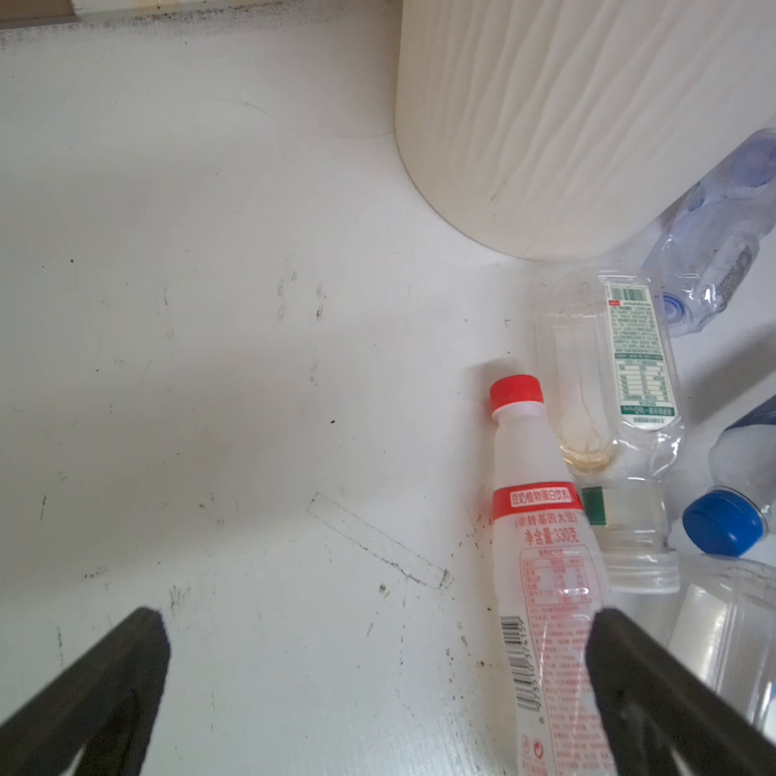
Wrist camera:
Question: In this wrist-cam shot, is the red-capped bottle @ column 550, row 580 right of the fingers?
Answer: Yes.

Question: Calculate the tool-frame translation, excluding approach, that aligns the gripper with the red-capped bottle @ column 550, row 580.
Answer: 3.1 inches right, 3.0 inches down.

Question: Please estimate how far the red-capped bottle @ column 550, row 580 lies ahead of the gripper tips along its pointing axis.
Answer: 3.0 inches.

